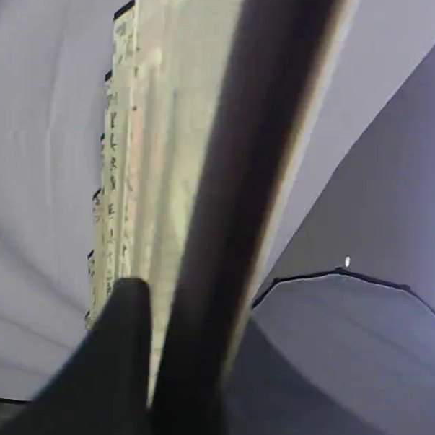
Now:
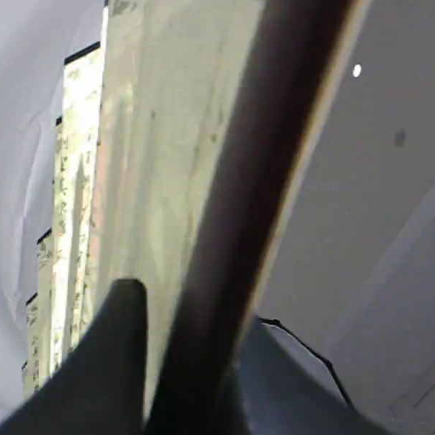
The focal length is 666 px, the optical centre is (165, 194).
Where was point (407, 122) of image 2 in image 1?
out of view
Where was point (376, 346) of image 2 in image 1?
out of view
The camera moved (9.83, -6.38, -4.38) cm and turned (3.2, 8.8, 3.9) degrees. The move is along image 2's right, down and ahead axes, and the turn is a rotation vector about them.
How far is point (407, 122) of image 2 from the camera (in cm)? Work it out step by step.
Match in image 1: out of view, so can't triangulate
Depth by eye ≈ 323.0 cm
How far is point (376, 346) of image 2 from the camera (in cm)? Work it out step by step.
Match in image 1: out of view, so can't triangulate
Depth by eye ≈ 465.6 cm
